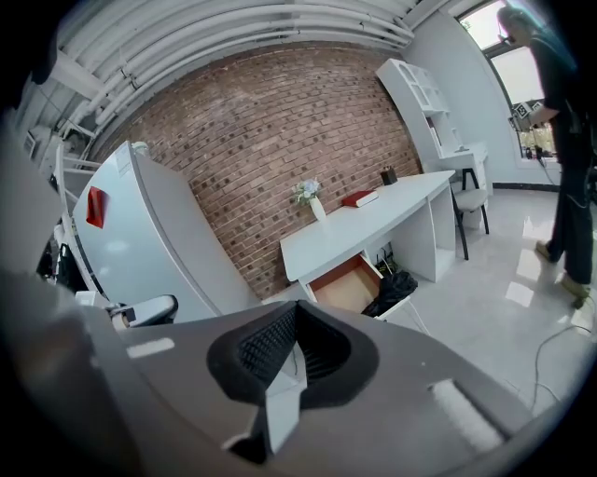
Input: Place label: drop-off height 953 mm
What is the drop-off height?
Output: 953 mm
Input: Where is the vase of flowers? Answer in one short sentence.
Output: The vase of flowers is on the white desk.
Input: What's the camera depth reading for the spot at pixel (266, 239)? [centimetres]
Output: approximately 107.9 centimetres
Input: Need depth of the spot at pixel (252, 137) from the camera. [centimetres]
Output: approximately 92.3 centimetres
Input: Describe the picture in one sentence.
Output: A fisheye view over a gripper shows a room with a brick wall, a white desk with an open drawer, a white cabinet, a chair and a person standing near a window.
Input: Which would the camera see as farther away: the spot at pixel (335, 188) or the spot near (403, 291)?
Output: the spot at pixel (335, 188)
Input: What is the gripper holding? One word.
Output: Nothing
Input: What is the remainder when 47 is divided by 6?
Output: The remainder is 5
